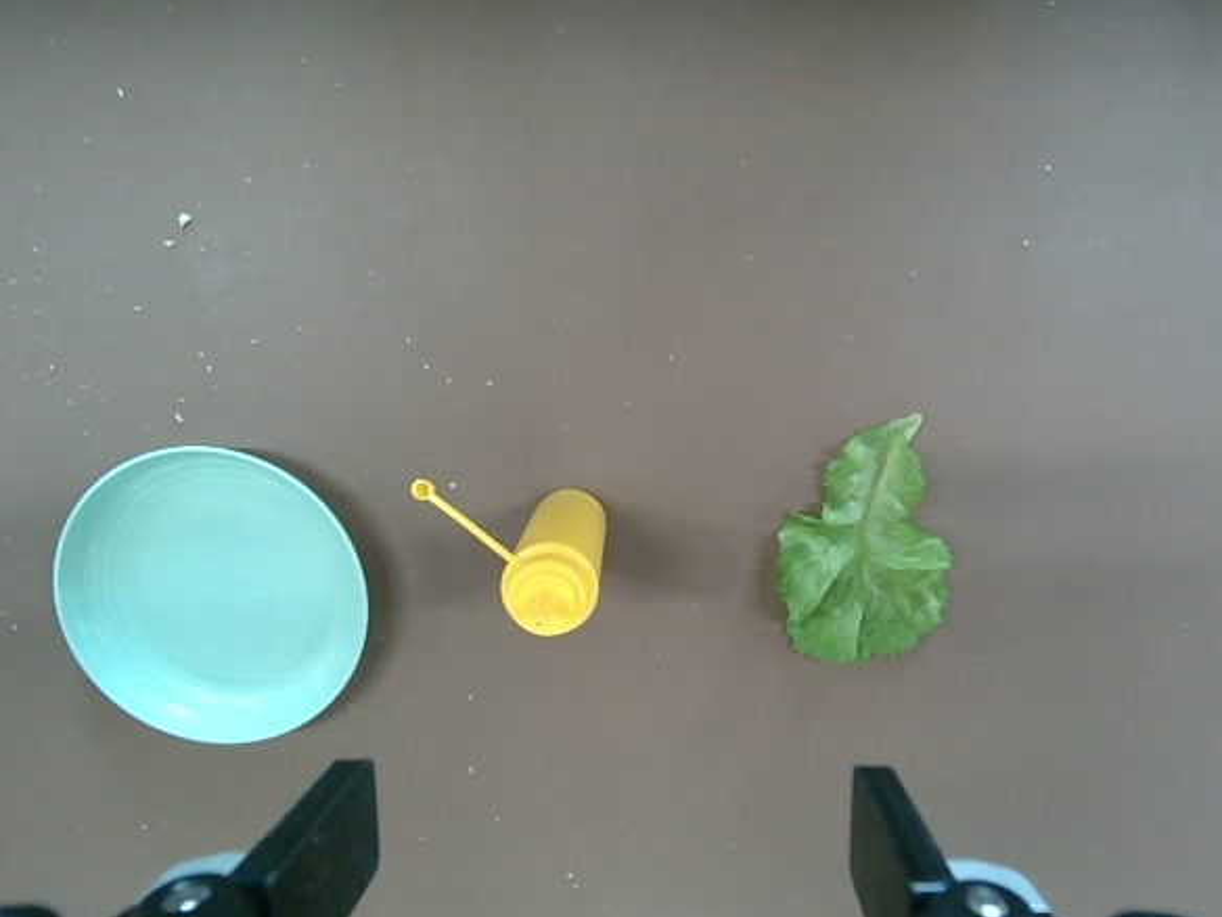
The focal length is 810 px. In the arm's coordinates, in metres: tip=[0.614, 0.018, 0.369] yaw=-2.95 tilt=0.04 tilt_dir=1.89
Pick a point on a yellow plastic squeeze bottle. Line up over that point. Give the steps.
Yellow plastic squeeze bottle: at (551, 578)
Spot straight below the gripper: (649, 492)
Offset right in the picture ≈ -0.044 m
Offset up in the picture ≈ -0.016 m
Picture right, in the arm's axes = (cos(yaw), sin(yaw)) = (cos(-2.95), sin(-2.95)) = (-0.982, -0.190)
Picture up, in the arm's axes = (-sin(yaw), cos(yaw)) = (0.190, -0.982)
Move = offset right × picture right + offset up × picture up = -0.044 × (-0.982, -0.190) + (-0.016) × (0.190, -0.982) = (0.040, 0.024) m
Target = tip + move = (0.614, 0.018) + (0.040, 0.024) = (0.654, 0.042) m
Distance to move = √(0.040² + 0.024²) = 0.047 m
Lined up before the move (within 0.02 m)? 0.047 ≥ 0.02, so no
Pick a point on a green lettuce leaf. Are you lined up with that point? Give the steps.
Green lettuce leaf: at (863, 574)
Spot straight below the gripper: (649, 492)
Offset right in the picture ≈ 0.138 m
Offset up in the picture ≈ -0.055 m
Picture right, in the arm's axes = (cos(yaw), sin(yaw)) = (cos(-2.95), sin(-2.95)) = (-0.982, -0.190)
Picture up, in the arm's axes = (-sin(yaw), cos(yaw)) = (0.190, -0.982)
Move = offset right × picture right + offset up × picture up = 0.138 × (-0.982, -0.190) + (-0.055) × (0.190, -0.982) = (-0.146, 0.028) m
Target = tip + move = (0.614, 0.018) + (-0.146, 0.028) = (0.468, 0.046) m
Distance to move = √((-0.146)² + 0.028²) = 0.149 m
Lined up (within 0.02 m)? 0.149 ≥ 0.02, so no
